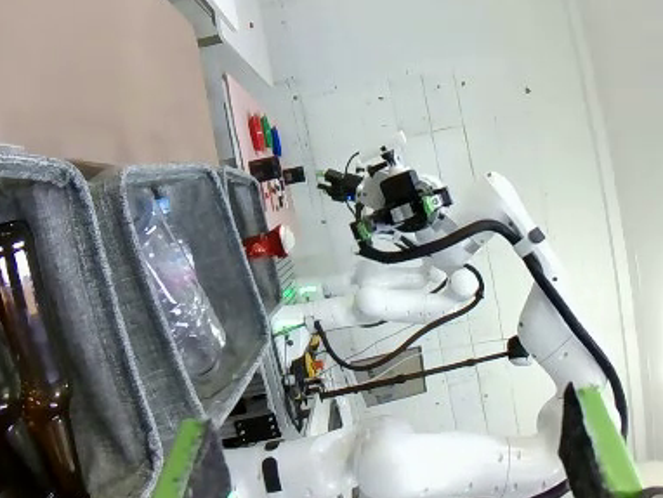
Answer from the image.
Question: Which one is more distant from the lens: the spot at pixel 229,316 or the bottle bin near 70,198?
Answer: That would be the spot at pixel 229,316.

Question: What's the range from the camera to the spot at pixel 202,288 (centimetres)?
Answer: I'd say 74 centimetres.

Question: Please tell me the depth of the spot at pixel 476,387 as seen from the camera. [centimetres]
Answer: 370 centimetres or so.

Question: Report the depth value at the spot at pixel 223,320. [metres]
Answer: Its depth is about 0.74 metres.

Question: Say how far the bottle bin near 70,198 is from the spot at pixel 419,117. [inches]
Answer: It comes to 134 inches.

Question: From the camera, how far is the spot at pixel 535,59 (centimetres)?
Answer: The spot at pixel 535,59 sits about 357 centimetres away.

